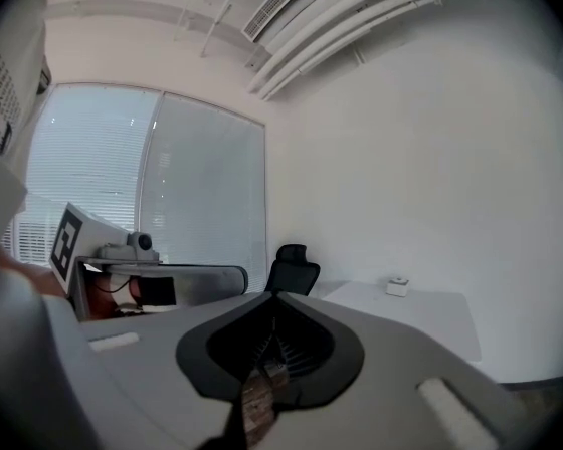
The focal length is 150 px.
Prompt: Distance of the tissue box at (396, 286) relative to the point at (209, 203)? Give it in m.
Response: Estimated: 1.58 meters.

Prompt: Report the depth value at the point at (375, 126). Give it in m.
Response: Estimated at 1.01 meters.

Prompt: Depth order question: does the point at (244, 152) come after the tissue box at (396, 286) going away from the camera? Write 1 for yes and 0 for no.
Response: 1

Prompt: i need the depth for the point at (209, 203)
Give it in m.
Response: Depth: 1.26 meters.

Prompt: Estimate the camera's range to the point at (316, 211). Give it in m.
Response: It's roughly 1.53 meters from the lens.

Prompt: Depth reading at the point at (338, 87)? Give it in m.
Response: About 1.21 meters.

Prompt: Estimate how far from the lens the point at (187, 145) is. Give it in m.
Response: 1.12 meters or so.

